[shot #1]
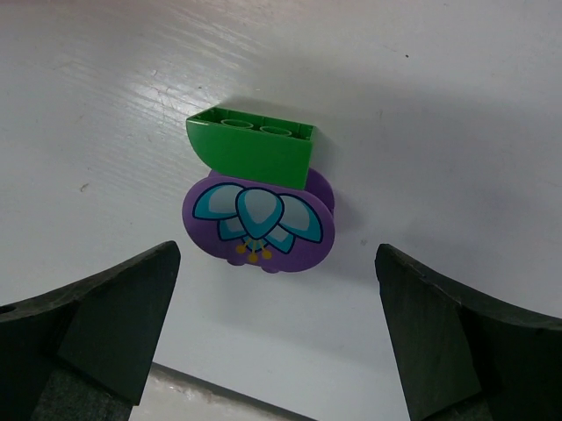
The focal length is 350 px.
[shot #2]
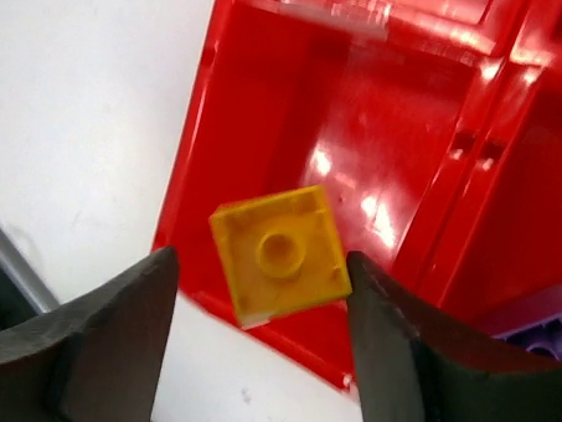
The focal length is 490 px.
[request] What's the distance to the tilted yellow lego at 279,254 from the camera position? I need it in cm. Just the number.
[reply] 13.3
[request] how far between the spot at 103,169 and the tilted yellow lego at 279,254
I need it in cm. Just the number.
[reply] 25.4
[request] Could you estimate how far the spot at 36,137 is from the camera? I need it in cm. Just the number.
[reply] 37.7
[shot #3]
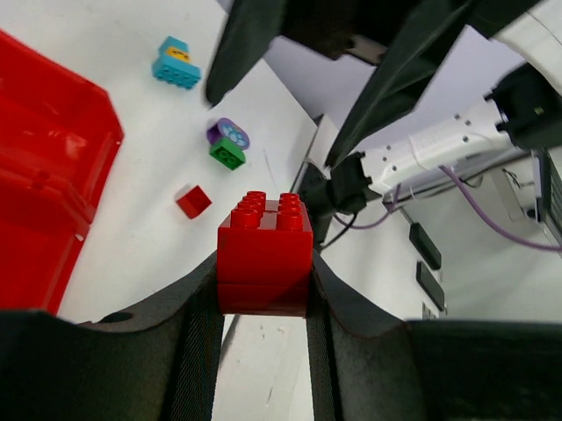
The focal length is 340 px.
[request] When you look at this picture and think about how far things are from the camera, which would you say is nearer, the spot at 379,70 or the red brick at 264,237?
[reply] red brick at 264,237
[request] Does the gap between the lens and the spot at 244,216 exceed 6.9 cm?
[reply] Yes
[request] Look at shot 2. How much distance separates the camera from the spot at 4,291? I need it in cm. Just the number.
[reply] 40.8
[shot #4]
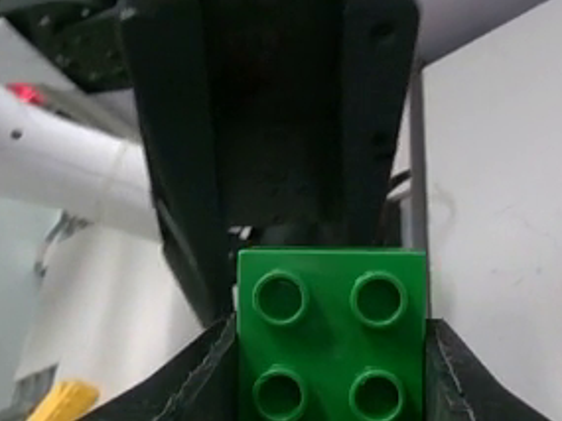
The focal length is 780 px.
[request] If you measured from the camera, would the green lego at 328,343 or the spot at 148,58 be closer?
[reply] green lego at 328,343
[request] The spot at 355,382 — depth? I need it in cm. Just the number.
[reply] 12.8
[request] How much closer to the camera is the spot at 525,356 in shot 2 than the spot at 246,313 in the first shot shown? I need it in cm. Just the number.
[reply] 12.4
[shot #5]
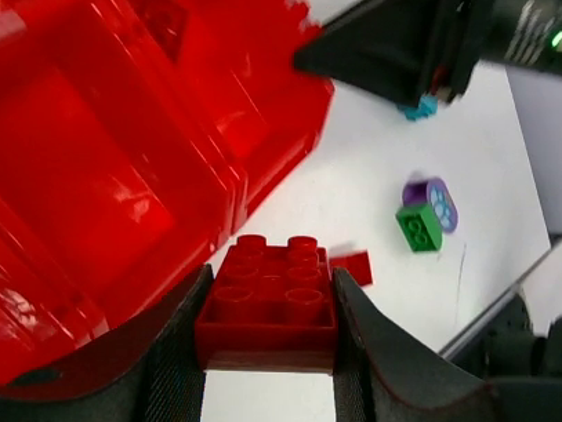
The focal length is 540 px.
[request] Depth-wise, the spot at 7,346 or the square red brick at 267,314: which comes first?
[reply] square red brick at 267,314
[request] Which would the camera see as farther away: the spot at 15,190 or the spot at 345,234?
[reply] spot at 345,234
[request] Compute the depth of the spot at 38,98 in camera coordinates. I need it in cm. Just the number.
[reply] 33.8
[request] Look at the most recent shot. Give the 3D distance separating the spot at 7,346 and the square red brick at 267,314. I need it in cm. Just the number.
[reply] 25.0
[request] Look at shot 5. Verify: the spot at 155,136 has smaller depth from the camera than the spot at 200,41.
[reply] Yes
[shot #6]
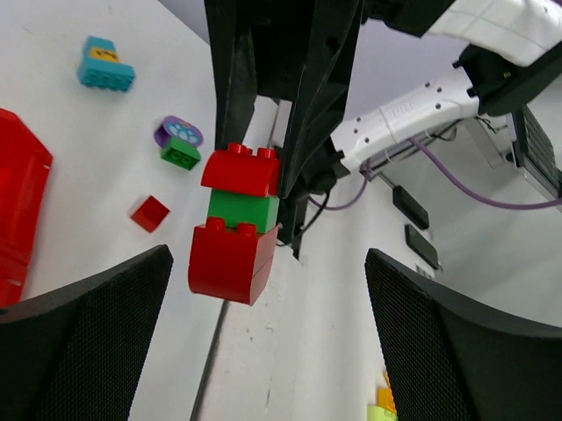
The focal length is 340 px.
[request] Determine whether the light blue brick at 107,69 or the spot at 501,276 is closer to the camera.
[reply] light blue brick at 107,69
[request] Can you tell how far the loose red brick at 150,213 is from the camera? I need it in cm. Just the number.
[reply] 41.3
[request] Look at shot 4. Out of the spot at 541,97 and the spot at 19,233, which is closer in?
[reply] spot at 541,97
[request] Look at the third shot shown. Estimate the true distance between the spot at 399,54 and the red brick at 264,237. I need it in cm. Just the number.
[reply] 9.4
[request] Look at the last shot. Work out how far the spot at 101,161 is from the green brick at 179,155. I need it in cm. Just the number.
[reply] 10.0
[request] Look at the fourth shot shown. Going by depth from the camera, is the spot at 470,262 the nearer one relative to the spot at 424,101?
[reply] Yes
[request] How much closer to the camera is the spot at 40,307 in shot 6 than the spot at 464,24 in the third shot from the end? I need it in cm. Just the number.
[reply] 67.3
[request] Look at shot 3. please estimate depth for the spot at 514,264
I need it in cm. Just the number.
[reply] 112.3
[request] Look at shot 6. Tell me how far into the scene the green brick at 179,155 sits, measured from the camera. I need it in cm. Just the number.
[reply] 47.8
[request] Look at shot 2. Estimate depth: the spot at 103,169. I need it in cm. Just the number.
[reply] 34.9
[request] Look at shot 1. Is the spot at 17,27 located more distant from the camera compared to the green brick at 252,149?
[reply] Yes
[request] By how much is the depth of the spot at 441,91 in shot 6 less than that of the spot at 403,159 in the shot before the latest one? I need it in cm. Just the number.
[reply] 13.7
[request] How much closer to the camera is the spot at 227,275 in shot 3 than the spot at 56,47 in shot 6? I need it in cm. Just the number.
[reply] 32.9
